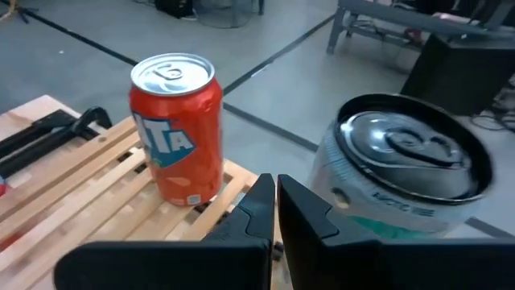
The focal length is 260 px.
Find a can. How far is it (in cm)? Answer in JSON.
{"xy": [175, 93], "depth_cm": 16.1}
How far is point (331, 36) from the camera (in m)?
2.66
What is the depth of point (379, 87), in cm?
230.0
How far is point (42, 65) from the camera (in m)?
2.27
